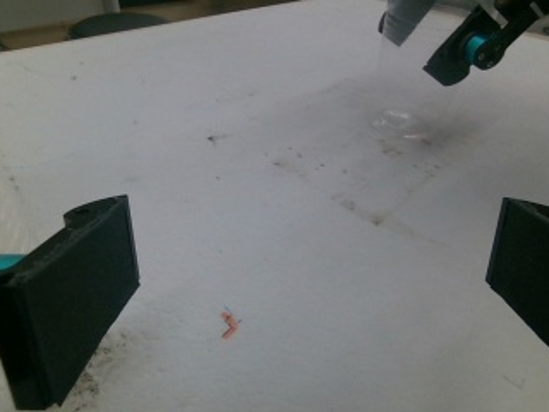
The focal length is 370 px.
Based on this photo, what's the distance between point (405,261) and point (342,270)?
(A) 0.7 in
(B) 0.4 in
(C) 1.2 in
(C) 1.2 in
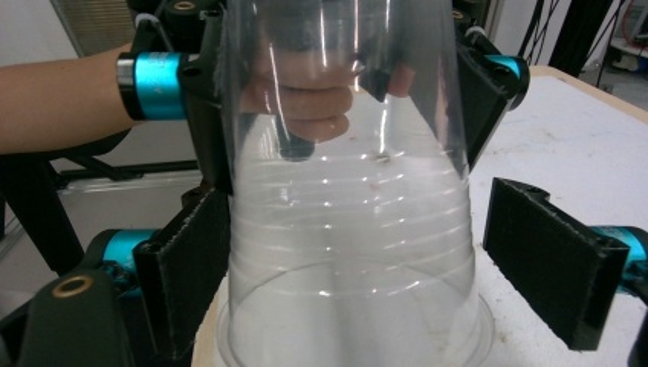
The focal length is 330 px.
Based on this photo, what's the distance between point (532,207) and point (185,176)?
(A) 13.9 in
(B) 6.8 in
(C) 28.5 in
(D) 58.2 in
(D) 58.2 in
